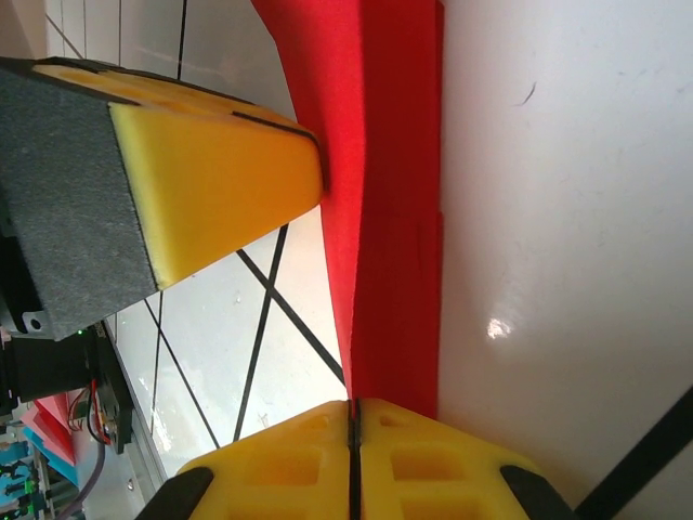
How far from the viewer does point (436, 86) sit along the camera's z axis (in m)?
0.080

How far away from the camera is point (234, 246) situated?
0.287 ft

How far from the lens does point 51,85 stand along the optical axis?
0.243ft

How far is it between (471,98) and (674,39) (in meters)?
0.030

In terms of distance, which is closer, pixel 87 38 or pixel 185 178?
pixel 185 178

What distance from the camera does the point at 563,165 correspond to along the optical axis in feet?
0.216

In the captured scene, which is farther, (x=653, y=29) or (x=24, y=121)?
(x=24, y=121)

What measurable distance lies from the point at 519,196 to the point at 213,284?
0.450 feet

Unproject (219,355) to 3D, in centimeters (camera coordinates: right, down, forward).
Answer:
(-5.5, 3.9, 18.3)

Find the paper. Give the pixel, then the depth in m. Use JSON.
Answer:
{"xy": [390, 218], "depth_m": 0.087}

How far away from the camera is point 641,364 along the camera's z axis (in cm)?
6.1

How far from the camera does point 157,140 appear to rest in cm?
7.5

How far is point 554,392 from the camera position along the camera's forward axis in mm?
71

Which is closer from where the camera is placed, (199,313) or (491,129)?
(491,129)

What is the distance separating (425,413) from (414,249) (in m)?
0.035

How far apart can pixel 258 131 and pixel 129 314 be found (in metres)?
0.273

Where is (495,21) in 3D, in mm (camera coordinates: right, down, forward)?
(25, -41, 71)

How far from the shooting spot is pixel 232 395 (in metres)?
0.178
